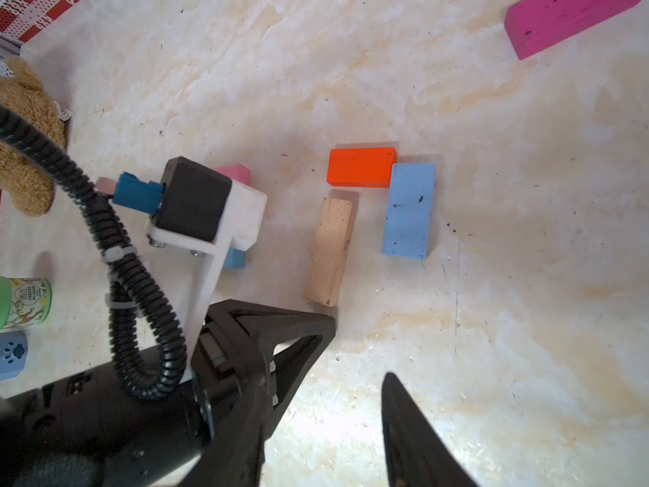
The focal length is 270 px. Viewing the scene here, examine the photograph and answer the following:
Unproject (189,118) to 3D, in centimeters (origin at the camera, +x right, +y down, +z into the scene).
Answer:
(-15.4, -13.3, 30.5)

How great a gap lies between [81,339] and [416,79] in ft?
1.529

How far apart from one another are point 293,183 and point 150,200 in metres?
0.142

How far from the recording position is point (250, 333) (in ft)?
0.469

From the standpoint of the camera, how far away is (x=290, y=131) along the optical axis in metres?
0.249

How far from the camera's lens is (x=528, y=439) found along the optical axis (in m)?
0.162

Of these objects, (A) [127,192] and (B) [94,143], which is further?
(B) [94,143]

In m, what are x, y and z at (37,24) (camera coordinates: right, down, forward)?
(-0.544, -0.385, 0.497)

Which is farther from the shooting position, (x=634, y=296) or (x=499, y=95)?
(x=499, y=95)

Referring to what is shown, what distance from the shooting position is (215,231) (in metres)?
0.126

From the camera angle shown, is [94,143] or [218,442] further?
[94,143]

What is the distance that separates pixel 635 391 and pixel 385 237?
0.148 m

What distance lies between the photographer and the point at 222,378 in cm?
11.6

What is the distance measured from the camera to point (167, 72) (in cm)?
33.1

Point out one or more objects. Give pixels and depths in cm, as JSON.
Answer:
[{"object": "magenta block", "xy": [558, 25], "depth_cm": 16.3}]

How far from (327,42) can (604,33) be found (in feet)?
0.623

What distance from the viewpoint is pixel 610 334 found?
152 mm

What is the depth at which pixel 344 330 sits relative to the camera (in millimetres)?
210
